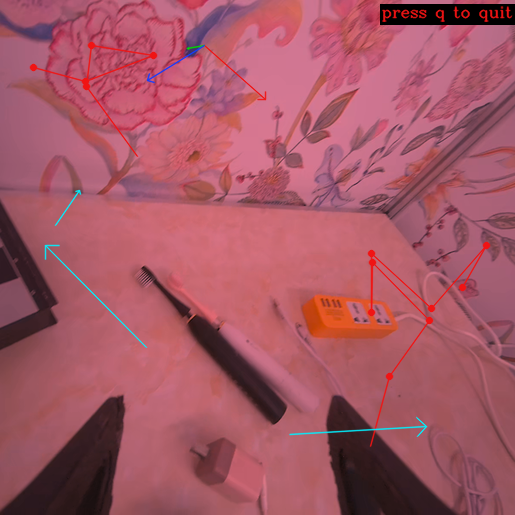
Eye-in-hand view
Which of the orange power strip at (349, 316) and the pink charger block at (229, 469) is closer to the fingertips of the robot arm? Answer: pink charger block
